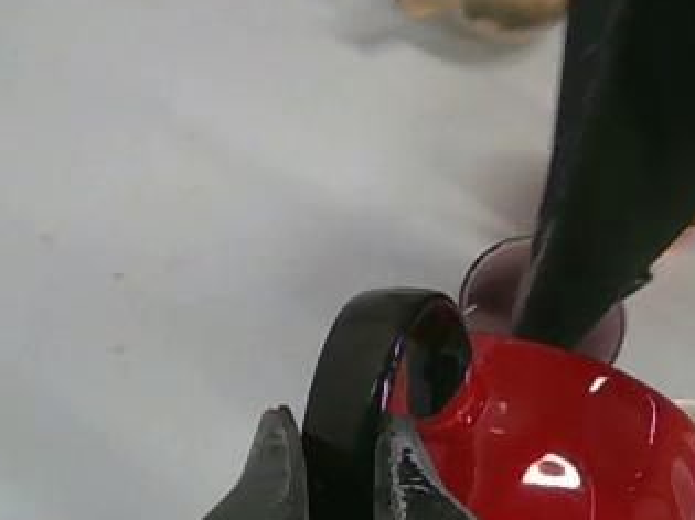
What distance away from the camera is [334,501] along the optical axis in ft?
0.410

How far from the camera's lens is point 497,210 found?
0.562 metres

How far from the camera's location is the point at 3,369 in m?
0.500

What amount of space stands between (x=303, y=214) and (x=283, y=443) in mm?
428

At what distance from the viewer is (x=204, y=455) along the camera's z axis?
0.491m

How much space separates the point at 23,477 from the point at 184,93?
0.262 meters

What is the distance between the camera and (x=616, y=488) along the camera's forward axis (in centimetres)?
15.8

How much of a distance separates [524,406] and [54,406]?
0.393 m

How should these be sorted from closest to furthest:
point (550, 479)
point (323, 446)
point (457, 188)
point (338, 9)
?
point (323, 446), point (550, 479), point (457, 188), point (338, 9)

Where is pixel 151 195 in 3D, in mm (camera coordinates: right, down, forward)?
(-123, -40, 548)

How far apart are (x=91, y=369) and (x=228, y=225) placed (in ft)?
0.396

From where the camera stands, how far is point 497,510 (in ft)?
0.499

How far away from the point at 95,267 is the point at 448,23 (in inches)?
11.52

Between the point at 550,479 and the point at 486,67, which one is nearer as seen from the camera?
the point at 550,479

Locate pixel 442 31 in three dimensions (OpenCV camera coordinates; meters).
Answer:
(0.066, -0.157, 0.610)

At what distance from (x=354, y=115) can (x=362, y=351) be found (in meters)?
0.456

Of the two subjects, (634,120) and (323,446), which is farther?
(634,120)

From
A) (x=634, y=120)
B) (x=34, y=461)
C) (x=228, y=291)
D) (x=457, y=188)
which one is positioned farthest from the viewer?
(x=457, y=188)

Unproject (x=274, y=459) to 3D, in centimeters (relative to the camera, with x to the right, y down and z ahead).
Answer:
(-1.0, 2.8, 11.9)

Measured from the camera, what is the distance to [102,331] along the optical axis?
51.3 cm

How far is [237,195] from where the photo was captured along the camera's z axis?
1.812ft

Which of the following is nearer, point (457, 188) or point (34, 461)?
point (34, 461)

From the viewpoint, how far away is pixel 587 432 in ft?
0.532
